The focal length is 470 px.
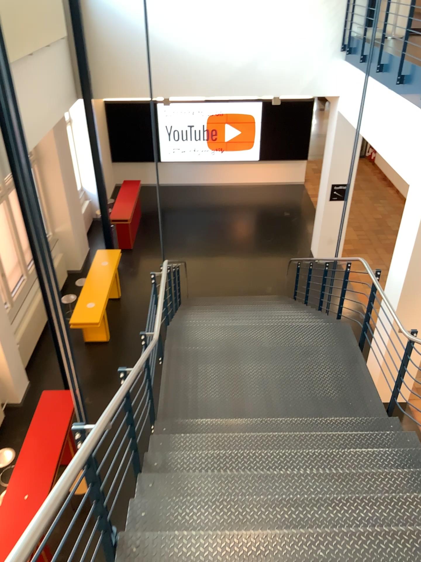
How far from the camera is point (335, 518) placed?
2635 mm

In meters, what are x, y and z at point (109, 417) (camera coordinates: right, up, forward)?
(-0.42, -0.59, 1.95)

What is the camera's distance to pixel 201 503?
281cm

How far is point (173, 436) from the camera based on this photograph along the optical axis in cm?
380

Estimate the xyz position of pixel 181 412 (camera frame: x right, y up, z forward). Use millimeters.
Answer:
(-252, -1255, 4273)

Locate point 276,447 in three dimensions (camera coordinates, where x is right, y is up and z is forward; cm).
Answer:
(51, -133, 360)

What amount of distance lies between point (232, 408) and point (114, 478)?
1.95m

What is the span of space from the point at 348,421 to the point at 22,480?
126 inches

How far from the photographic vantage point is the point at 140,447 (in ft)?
11.2

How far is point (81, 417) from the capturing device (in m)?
2.06

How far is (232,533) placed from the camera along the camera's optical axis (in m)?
2.49

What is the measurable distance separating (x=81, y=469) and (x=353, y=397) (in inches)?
128

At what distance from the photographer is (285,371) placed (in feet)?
16.2

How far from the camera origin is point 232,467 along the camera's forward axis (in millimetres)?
3279

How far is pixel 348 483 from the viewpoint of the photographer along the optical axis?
302cm
